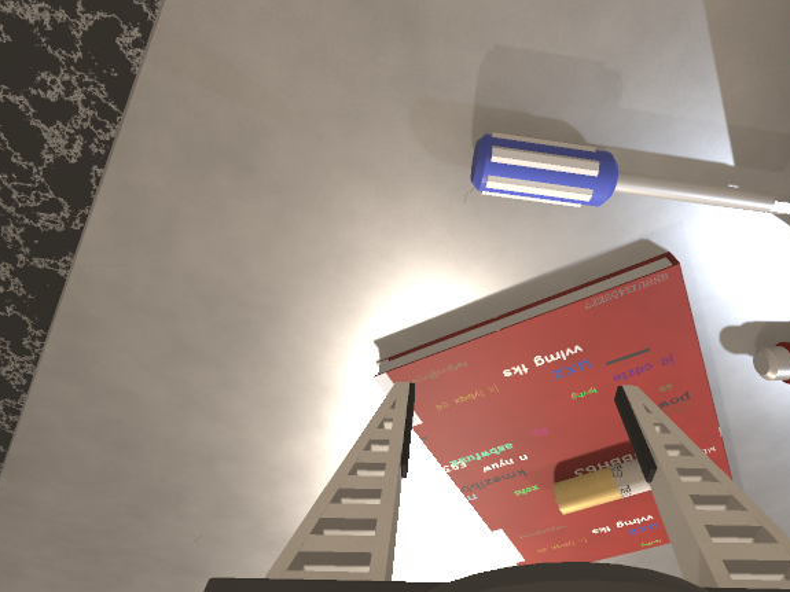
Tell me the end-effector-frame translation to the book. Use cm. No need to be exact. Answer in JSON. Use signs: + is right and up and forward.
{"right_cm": 4, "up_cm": -10, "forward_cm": 8}
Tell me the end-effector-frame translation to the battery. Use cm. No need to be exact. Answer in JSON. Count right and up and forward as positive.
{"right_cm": 7, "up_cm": -15, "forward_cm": 7}
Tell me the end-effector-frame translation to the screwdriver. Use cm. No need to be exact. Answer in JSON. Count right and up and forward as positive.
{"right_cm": 4, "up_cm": 4, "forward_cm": 7}
